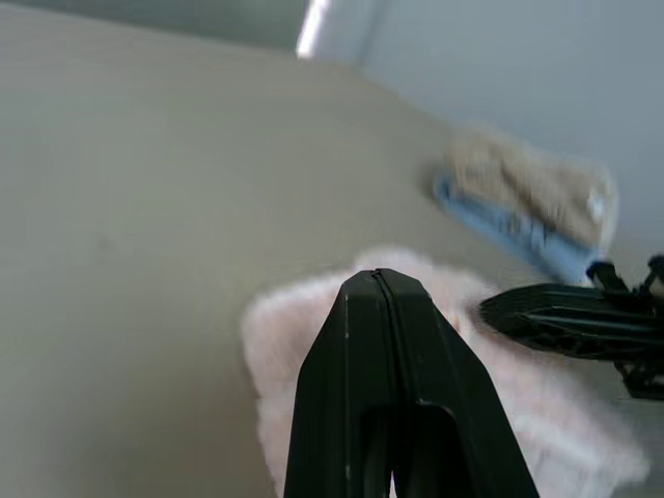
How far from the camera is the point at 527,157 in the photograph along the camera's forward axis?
1.368 ft

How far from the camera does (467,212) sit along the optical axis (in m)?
0.42

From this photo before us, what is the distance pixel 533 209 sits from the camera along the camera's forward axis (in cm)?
38.9

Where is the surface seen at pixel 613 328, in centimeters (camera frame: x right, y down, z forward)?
(11.8, 3.3, 17.0)

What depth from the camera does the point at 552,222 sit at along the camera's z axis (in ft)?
1.22

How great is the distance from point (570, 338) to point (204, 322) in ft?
0.55

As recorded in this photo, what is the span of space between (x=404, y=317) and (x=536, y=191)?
1.217 ft

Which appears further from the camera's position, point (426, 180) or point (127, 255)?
point (426, 180)

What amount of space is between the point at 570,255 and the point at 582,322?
0.711 ft

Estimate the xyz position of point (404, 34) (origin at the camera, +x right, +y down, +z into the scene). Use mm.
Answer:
(139, -424, 798)

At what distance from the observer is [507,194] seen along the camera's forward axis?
0.40m

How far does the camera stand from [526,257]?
39.8 cm

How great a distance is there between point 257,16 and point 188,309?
0.85 metres

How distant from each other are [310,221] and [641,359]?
0.21m

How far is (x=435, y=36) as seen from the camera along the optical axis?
0.77 meters

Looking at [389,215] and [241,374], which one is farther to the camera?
[389,215]

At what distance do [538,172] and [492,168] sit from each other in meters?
0.04

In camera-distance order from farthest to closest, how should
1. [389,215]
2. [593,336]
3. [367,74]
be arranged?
[367,74], [389,215], [593,336]

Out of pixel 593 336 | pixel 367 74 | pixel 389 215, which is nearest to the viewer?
pixel 593 336

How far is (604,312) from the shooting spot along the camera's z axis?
0.17 meters

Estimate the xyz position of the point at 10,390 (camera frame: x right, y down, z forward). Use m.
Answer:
(-0.117, 0.051, 0.147)

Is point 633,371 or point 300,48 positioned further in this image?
point 300,48

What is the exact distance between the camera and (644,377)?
17.4cm
